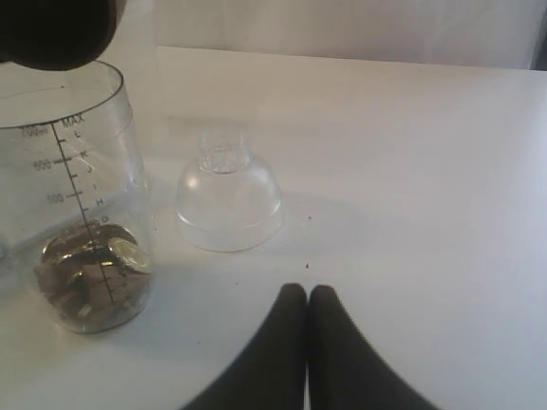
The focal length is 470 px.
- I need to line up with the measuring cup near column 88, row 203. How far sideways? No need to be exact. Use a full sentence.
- The lateral shift required before the jaws line up with the measuring cup near column 88, row 203 is 11cm to the left.
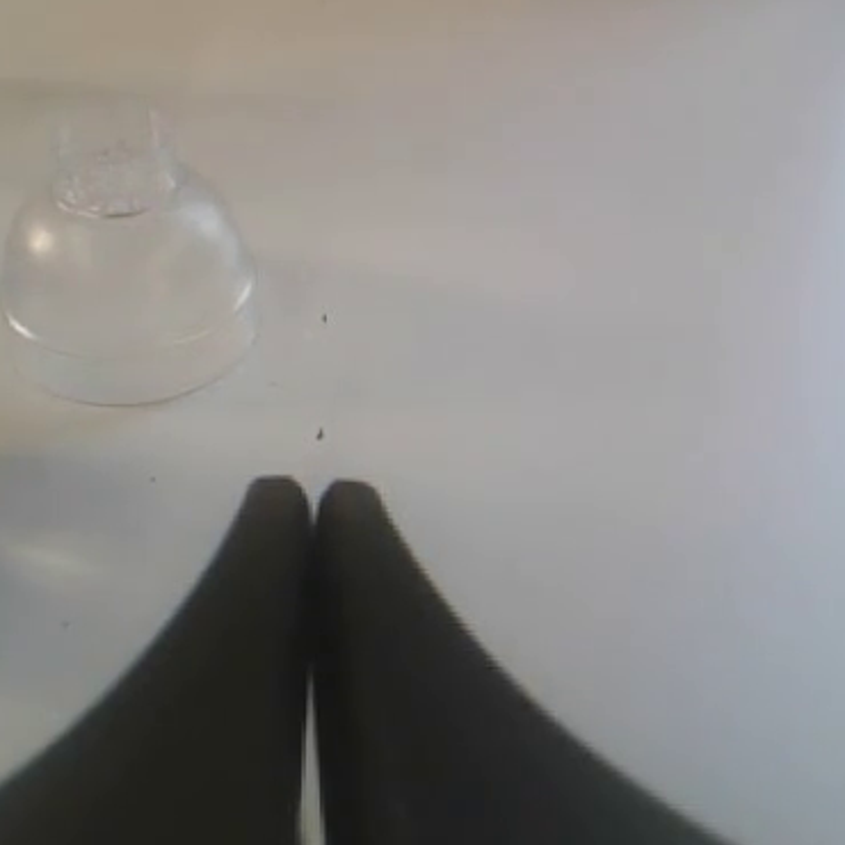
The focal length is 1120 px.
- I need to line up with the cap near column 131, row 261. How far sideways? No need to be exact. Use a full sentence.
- The lateral shift required before the jaws line up with the cap near column 131, row 261 is 5cm to the left.
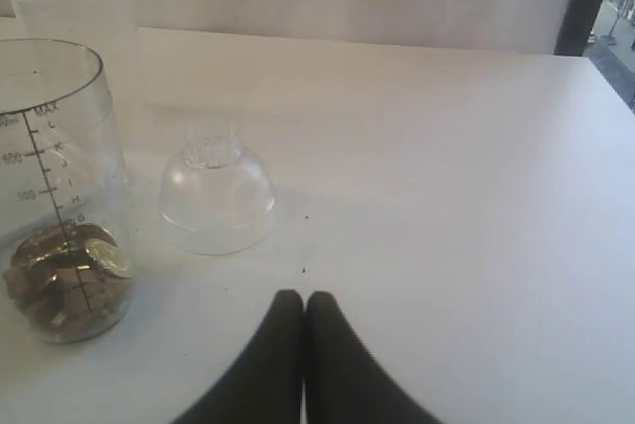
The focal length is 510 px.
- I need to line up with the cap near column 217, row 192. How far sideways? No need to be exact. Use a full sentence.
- The lateral shift required before the jaws line up with the cap near column 217, row 192 is 5cm to the left.
